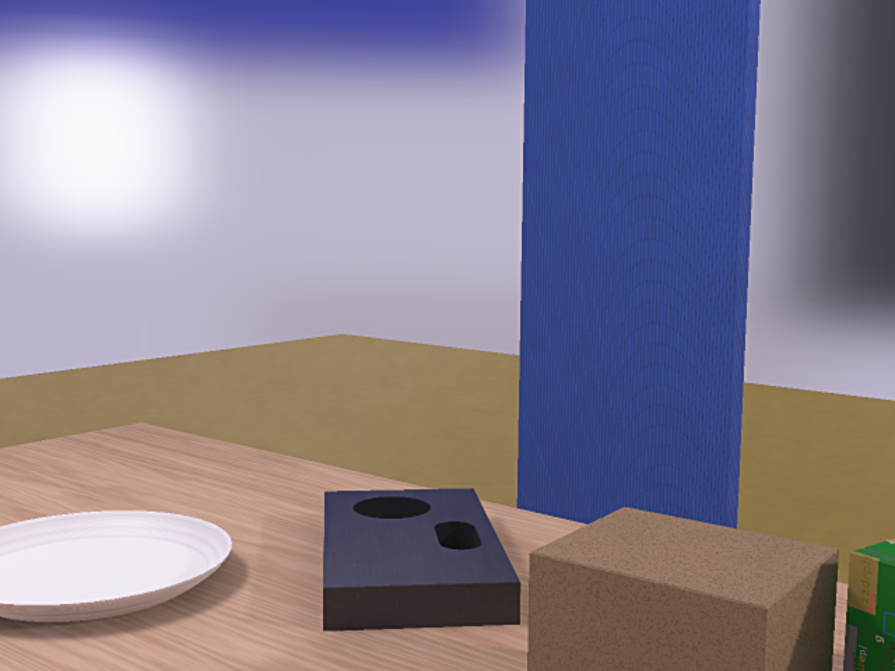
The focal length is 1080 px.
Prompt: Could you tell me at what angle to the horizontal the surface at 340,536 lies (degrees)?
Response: 0 deg

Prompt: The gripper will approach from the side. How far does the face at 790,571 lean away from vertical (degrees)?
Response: 90 deg

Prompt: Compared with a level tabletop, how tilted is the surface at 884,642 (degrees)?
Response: 90 deg

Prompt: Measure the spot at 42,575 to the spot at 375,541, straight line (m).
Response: 0.20 meters

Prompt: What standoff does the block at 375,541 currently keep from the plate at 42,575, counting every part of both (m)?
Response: 0.06 meters

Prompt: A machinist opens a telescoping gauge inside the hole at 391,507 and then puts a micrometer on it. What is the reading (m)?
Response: 0.05 meters

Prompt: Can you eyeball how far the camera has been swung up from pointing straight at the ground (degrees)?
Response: 83 deg

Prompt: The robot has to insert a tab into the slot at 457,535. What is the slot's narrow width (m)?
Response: 0.03 meters

